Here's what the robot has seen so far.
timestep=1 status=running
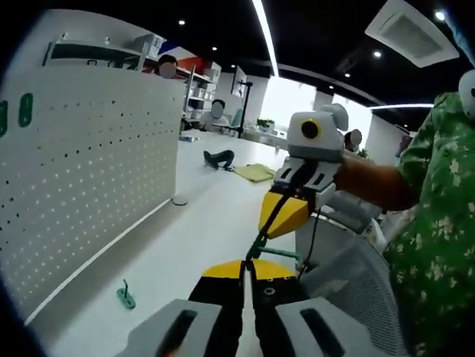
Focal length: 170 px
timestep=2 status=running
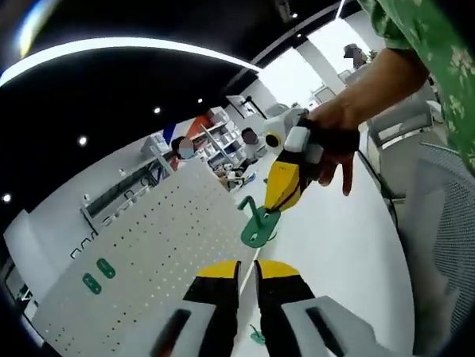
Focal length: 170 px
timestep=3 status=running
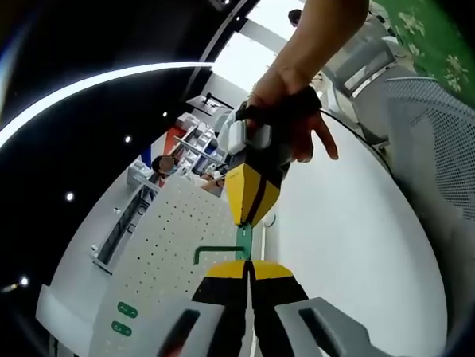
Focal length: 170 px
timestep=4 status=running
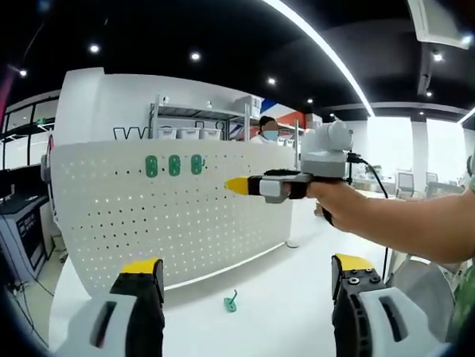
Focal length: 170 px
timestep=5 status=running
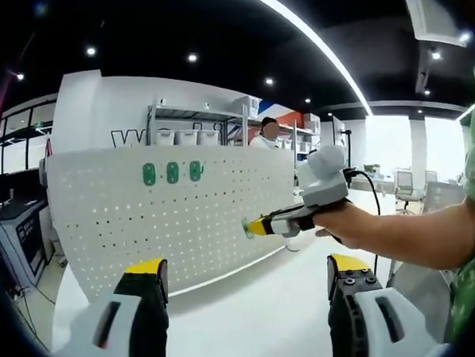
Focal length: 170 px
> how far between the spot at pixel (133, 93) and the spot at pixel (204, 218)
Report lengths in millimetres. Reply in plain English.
The distance is about 2746 mm.
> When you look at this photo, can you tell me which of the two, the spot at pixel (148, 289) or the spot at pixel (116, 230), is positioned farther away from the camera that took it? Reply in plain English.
The spot at pixel (116, 230), by depth.
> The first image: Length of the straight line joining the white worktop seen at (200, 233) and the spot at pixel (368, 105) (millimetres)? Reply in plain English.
My estimate is 6380 mm.
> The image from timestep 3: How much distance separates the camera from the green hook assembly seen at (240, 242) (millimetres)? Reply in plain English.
Estimated at 128 mm.
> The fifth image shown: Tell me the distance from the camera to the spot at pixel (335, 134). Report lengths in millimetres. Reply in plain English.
About 1739 mm from the camera.
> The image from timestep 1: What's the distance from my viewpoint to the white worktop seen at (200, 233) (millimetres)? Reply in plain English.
Maybe 425 mm.
